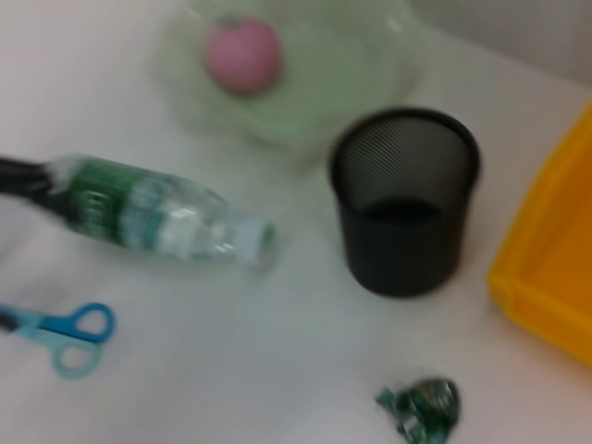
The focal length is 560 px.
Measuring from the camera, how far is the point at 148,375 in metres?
0.376

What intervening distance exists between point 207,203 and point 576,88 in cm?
30.4

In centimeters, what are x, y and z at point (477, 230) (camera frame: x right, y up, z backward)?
(12.3, -0.5, -39.4)

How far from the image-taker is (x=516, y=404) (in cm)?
33.1

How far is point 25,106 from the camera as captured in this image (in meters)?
0.545

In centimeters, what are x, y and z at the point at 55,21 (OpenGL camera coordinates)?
(-26.8, 21.9, -61.5)

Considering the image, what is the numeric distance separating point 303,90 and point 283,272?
7.03 inches

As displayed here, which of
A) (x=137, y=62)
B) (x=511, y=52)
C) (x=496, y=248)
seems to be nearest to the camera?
(x=496, y=248)

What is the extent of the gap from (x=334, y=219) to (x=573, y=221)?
0.164 m

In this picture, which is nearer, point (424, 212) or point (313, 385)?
point (313, 385)

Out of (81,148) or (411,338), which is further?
(81,148)

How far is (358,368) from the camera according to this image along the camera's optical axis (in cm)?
35.6

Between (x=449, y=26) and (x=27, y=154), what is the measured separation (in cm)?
39.3

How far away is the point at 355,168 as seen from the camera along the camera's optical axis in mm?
359

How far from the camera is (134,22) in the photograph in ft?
1.947

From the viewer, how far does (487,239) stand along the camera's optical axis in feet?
1.278

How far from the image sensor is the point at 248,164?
46.1 centimetres

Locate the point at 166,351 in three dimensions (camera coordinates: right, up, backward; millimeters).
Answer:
(-92, -87, -383)

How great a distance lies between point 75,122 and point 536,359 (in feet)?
1.418

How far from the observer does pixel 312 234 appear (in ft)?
1.360

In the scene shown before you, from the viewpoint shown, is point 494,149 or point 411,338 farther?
point 494,149

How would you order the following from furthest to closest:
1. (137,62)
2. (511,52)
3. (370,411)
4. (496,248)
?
(137,62) > (511,52) > (496,248) > (370,411)

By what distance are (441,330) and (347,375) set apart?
6.7 cm
